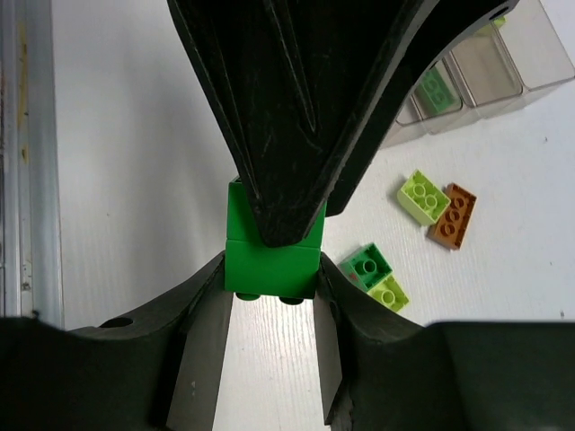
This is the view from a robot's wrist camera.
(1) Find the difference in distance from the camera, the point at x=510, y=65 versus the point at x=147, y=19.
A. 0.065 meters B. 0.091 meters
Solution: B
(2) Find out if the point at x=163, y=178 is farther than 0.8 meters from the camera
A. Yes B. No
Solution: B
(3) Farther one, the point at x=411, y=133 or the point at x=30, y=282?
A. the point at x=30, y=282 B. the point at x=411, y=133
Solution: B
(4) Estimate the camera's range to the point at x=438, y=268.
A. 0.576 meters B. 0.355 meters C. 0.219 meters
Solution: B
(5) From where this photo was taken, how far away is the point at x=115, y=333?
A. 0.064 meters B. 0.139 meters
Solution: A
